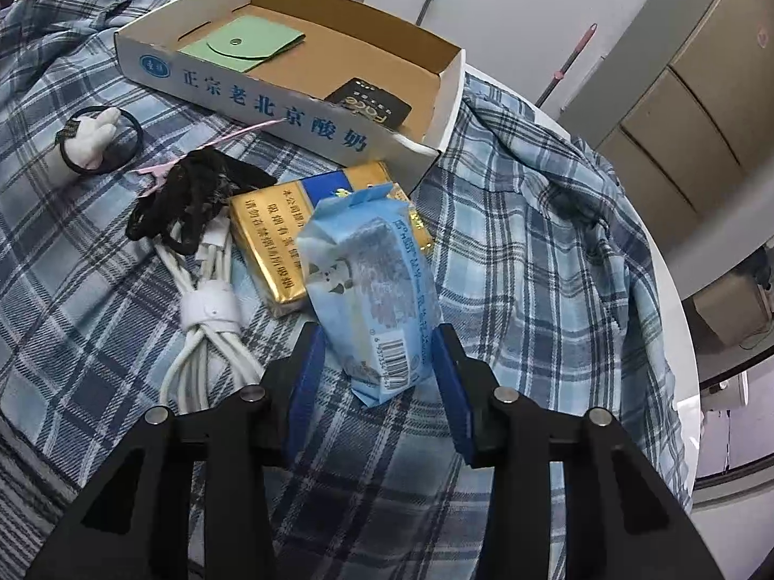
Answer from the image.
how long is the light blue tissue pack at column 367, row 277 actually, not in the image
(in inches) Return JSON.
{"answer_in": 2.8}
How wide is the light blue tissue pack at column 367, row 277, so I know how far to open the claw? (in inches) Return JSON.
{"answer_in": 1.7}
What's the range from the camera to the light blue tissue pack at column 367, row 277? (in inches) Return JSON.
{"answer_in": 4.3}
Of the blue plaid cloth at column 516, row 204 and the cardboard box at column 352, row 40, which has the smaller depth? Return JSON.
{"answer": "blue plaid cloth"}
